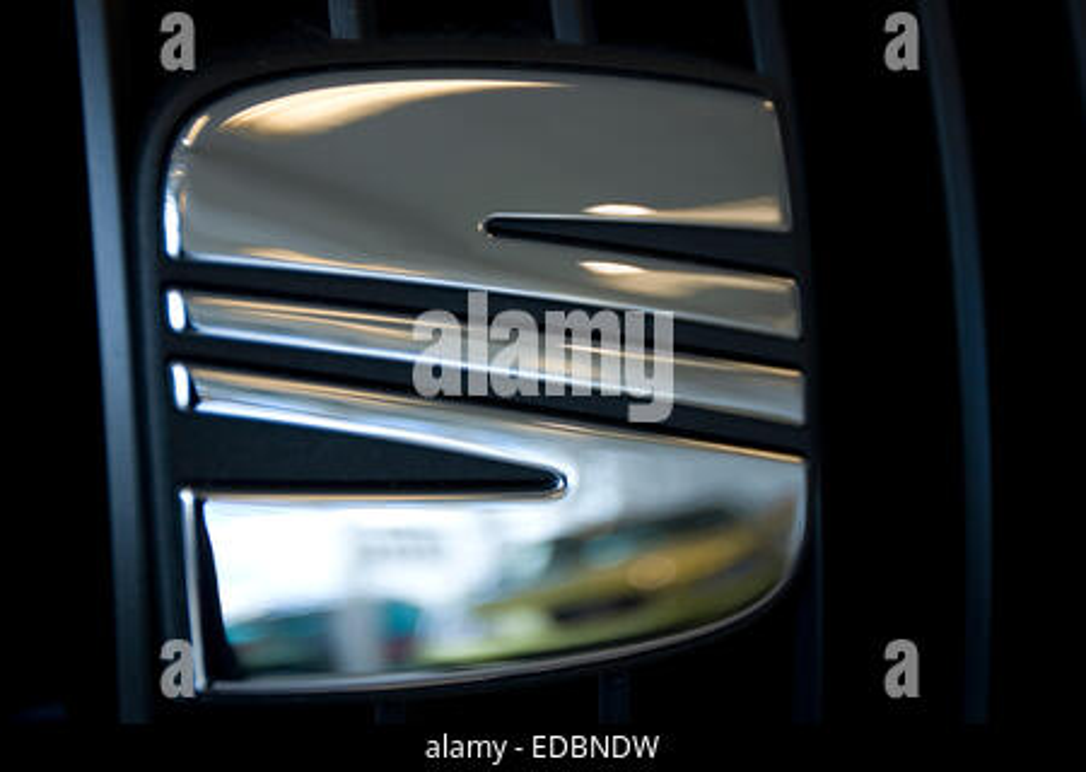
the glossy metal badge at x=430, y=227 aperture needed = 10.9 centimeters
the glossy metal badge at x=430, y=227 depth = 26.2 centimeters
